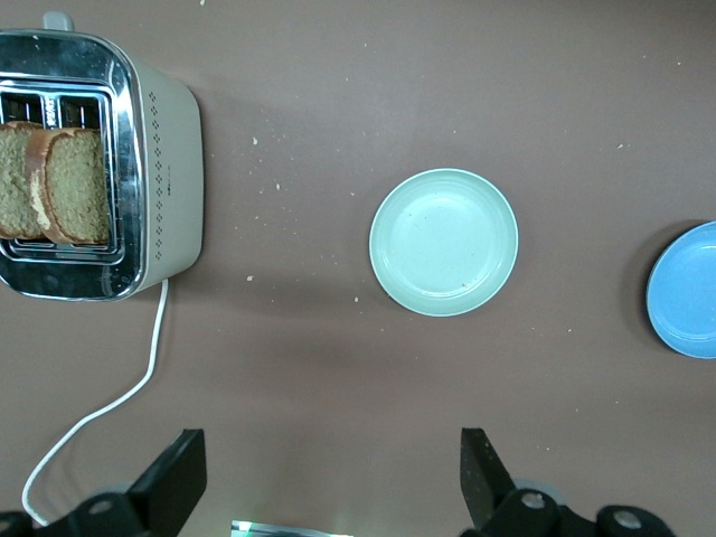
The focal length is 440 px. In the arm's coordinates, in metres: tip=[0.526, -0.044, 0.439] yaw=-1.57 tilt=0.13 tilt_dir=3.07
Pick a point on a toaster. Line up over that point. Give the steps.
Toaster: at (65, 77)
Going straight down, the gripper lands at: (356, 247)
Error right in the picture ≈ -0.250 m
Error up in the picture ≈ 0.188 m
Picture right, in the arm's axes = (cos(yaw), sin(yaw)) = (cos(-1.57), sin(-1.57)) = (0.001, -1.000)
Picture up, in the arm's axes = (-sin(yaw), cos(yaw)) = (1.000, 0.001)
Move = error right · picture right + error up · picture up = -0.250 · (0.001, -1.000) + 0.188 · (1.000, 0.001) = (0.188, 0.250) m
New position = tip + move = (0.526, -0.044) + (0.188, 0.250) = (0.714, 0.206) m
Distance to move = √(0.188² + 0.250²) = 0.313 m
Lined up to begin with (within 0.02 m)? 0.313 ≥ 0.02, so no
